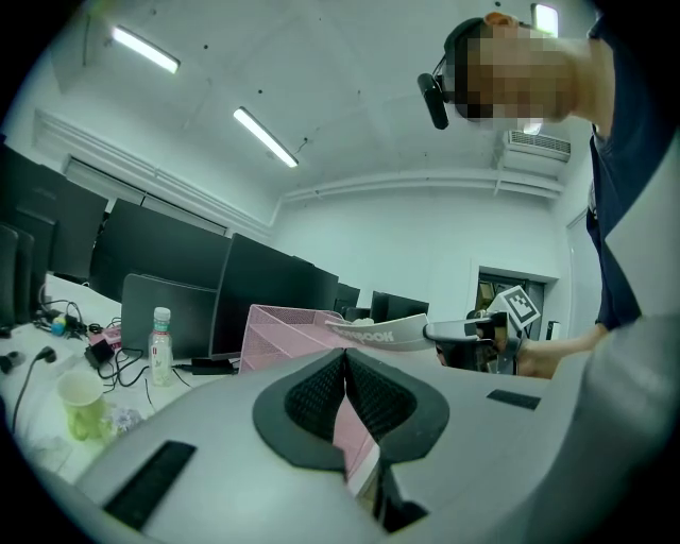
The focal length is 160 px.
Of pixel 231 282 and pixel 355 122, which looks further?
pixel 355 122

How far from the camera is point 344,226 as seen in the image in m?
2.681

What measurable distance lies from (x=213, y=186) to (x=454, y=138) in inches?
148.65

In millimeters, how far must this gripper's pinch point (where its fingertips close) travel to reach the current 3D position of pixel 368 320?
957

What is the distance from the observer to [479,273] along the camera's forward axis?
5.594 feet

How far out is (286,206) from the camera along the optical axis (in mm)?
3666

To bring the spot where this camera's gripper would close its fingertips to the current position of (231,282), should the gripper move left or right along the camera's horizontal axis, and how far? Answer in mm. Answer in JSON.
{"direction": "left", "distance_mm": 274}

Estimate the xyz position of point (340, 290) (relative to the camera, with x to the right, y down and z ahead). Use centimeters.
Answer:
(-0.1, 16.7, 140.4)

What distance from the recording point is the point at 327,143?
218.0 cm

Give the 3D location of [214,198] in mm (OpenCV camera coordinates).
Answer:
(-2041, -1190, 2057)

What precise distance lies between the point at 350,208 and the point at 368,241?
30.47 inches

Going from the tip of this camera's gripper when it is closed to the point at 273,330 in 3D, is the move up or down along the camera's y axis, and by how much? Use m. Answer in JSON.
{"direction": "down", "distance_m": 0.055}

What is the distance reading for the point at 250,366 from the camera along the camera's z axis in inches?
11.60

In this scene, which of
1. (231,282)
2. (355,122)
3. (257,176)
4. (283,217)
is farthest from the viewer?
(283,217)

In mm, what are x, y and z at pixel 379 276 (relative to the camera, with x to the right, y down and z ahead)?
(547, 71, 2199)

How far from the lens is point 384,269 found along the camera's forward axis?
86.45 inches

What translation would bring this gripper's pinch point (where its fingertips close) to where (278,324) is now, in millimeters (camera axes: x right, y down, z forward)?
(-118, 41, 157)

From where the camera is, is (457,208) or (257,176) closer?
(457,208)

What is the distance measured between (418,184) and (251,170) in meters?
2.997

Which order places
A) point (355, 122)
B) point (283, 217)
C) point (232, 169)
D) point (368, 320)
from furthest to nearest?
point (283, 217)
point (232, 169)
point (355, 122)
point (368, 320)

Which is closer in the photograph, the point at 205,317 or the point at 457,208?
the point at 205,317

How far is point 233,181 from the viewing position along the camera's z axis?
2386mm

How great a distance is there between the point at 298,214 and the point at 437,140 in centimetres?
289.8

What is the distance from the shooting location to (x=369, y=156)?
228.9 cm

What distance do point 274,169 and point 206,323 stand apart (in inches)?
137.31

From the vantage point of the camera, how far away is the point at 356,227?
256.8 cm

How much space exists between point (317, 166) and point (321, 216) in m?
0.982
